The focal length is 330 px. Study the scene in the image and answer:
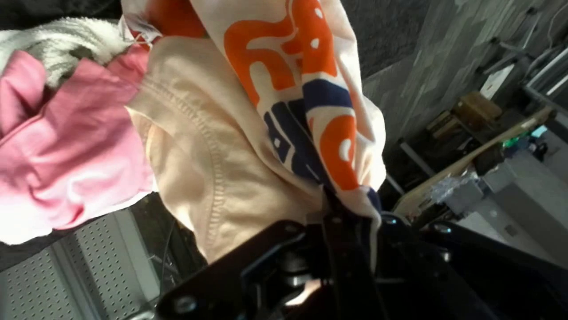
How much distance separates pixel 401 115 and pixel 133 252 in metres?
1.722

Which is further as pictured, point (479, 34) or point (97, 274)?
point (479, 34)

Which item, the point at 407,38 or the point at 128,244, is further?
the point at 128,244

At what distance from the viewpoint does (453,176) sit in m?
2.402

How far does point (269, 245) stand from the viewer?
0.363ft

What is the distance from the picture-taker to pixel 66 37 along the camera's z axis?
0.315m

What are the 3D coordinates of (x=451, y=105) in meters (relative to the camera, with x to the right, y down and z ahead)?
(1.262, -0.426, 2.470)

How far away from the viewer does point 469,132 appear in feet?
8.014

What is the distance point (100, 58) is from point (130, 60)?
1.12 inches

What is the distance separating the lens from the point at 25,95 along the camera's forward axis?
0.318 m

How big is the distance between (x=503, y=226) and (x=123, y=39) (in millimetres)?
3400

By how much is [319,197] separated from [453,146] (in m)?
2.807

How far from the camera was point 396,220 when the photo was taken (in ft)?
0.422

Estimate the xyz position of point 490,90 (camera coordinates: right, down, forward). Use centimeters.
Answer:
(148.2, -51.9, 235.4)

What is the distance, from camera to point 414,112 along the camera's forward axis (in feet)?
7.167

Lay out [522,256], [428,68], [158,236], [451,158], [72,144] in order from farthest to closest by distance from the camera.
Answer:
[451,158] > [428,68] > [158,236] > [72,144] > [522,256]

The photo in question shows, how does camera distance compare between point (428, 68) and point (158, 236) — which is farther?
point (428, 68)

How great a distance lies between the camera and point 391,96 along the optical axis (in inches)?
71.60

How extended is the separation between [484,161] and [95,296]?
93.49 inches

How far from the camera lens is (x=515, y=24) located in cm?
198.4

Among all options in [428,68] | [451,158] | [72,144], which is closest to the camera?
[72,144]

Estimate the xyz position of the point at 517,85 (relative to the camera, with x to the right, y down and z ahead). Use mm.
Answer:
(1835, -606, 2576)

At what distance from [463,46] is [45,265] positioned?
2153mm
